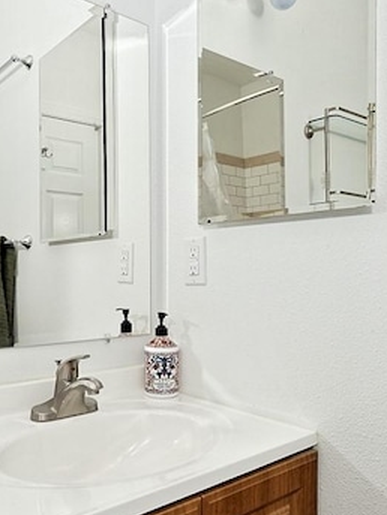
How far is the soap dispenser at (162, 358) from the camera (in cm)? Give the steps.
Endpoints: (162, 312), (162, 395)
Real size ≈ 20.4 cm
Size in pixels = 395 - 312 = 83 px
Focal length ≈ 560 px
Depth = focal length * real size / size in pixels = 560 * 20.4 / 83 = 137.6 cm
